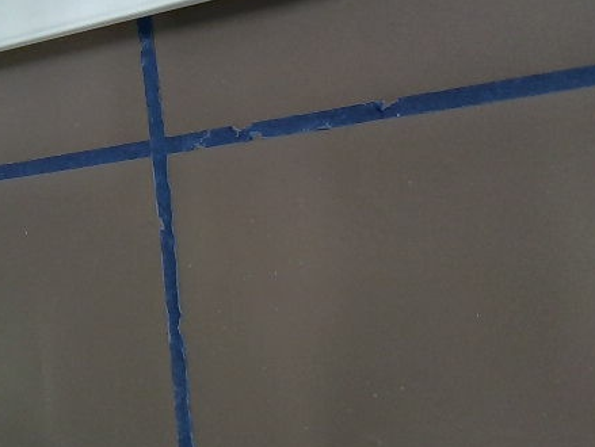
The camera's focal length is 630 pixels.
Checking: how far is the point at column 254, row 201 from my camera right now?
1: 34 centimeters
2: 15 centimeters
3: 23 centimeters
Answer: 1
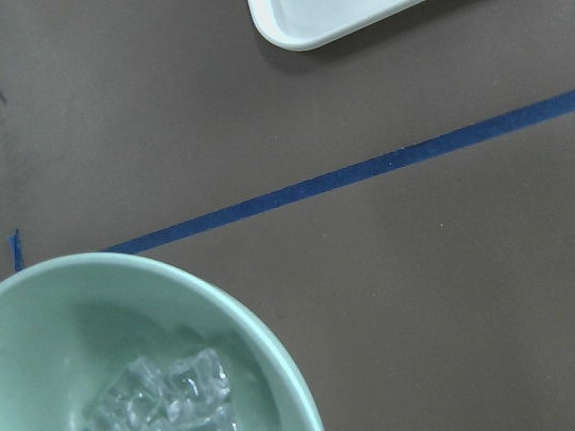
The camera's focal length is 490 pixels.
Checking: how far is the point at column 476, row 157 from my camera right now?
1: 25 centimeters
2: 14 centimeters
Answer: 1
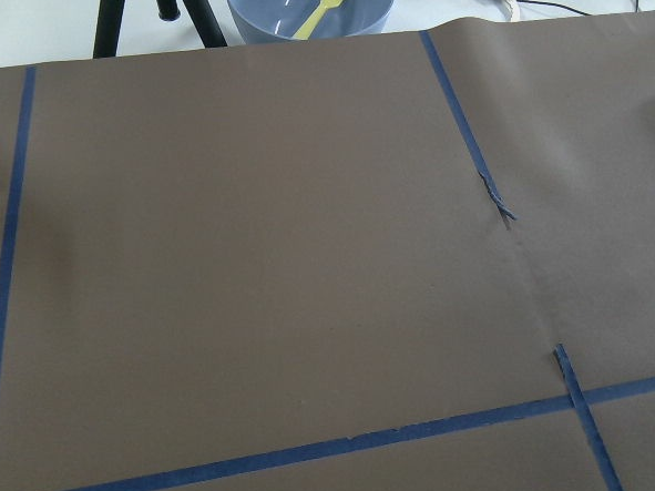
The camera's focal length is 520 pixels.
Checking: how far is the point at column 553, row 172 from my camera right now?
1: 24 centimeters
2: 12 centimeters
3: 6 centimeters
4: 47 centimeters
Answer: 4
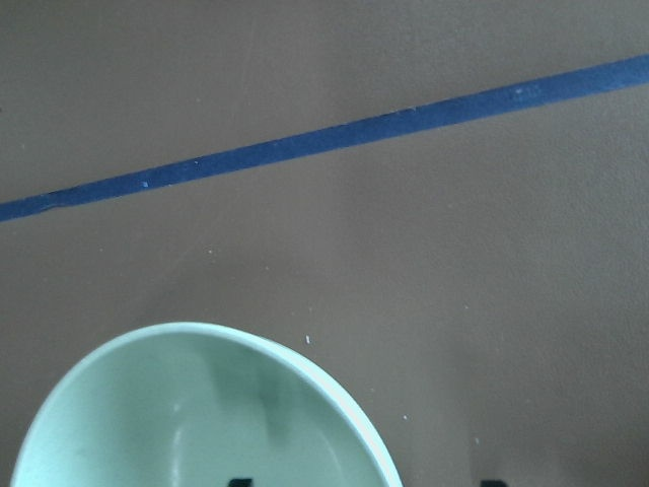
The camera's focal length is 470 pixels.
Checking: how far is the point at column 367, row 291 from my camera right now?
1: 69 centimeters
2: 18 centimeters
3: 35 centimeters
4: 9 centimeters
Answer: 2
